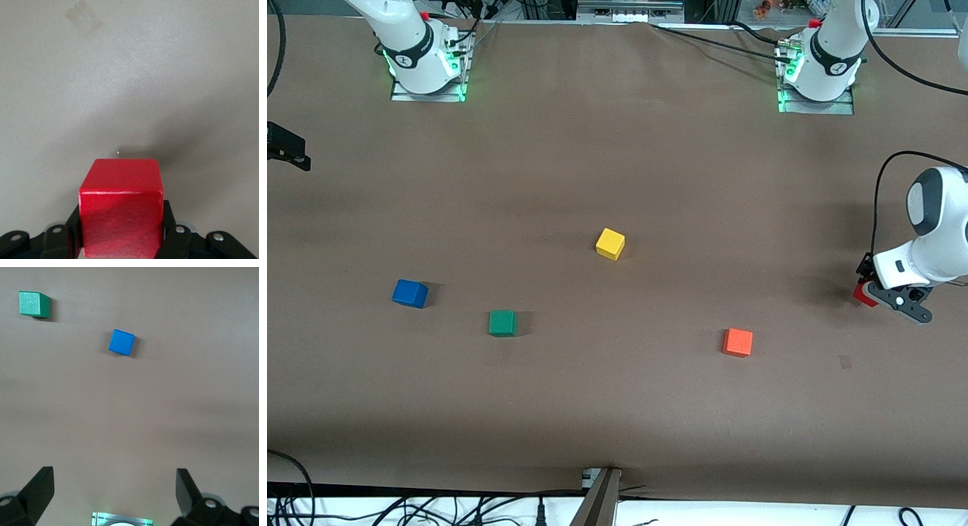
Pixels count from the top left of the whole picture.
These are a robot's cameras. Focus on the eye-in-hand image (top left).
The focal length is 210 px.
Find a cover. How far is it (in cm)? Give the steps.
Position in the image: (84, 14)
Endpoints: (74, 26), (92, 10)
Apparent size = √((92 - 74)² + (26 - 10)²) = 24 px
Real size ≈ 2.2 cm
Distance = focal length × real size / apparent size = 210 × 2.2 / 24 = 19.3 cm
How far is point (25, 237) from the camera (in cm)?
10.7
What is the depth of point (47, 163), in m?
0.213
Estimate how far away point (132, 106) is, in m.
0.205
